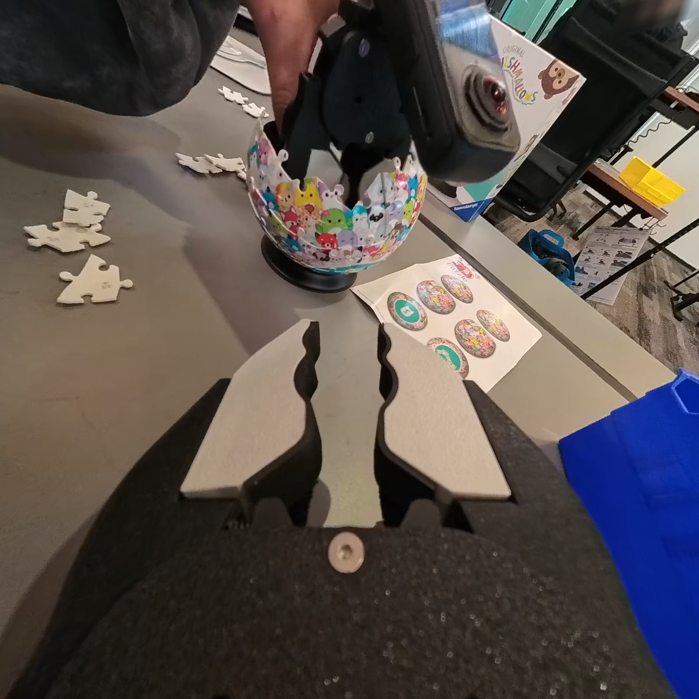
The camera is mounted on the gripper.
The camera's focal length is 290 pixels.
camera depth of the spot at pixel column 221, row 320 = 200mm
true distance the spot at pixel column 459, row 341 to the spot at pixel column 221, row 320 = 217mm
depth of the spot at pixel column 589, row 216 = 4045mm
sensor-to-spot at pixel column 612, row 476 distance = 206mm
